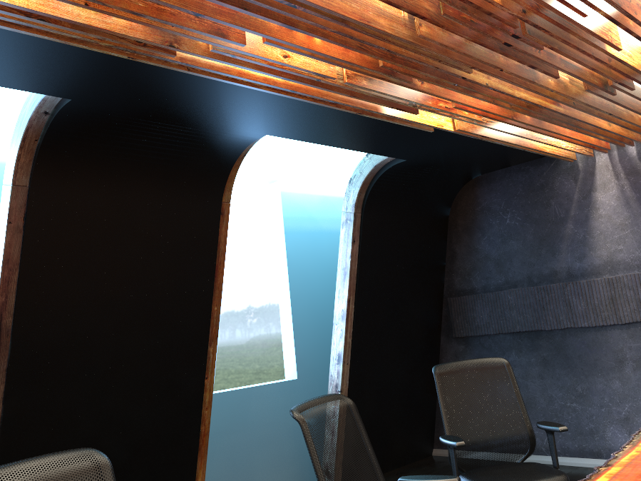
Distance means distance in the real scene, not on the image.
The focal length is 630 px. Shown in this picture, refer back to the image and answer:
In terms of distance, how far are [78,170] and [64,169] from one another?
0.31 feet

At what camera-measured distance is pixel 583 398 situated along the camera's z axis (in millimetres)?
6399

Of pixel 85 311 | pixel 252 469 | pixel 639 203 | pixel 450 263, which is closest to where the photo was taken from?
pixel 85 311

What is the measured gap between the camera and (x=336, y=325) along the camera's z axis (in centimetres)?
653

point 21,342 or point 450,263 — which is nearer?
point 21,342

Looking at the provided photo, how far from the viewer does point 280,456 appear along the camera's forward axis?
22.1 ft

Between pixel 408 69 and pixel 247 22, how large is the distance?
3.54 ft

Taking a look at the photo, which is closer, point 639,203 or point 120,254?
point 120,254

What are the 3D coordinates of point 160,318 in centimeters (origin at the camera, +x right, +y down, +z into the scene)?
(-123, 59, 493)

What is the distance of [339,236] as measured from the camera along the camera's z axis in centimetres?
791

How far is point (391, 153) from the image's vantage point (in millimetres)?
5726

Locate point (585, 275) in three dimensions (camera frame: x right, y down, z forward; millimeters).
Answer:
(2658, 337, 6361)

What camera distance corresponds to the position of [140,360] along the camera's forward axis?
4.86 metres

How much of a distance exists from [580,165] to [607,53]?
2981 mm

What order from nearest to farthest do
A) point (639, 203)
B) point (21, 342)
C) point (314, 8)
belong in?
1. point (314, 8)
2. point (21, 342)
3. point (639, 203)

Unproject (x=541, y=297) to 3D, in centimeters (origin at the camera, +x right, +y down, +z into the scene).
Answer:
(231, 59, 668)

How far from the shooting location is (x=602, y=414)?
20.6 ft

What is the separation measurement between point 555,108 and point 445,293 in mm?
3369

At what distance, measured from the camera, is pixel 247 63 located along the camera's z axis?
325cm

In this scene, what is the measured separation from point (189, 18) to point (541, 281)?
5.11 meters

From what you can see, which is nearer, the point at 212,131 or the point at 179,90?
the point at 179,90

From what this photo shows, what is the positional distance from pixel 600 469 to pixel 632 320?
3.61 metres

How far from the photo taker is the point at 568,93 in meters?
4.27
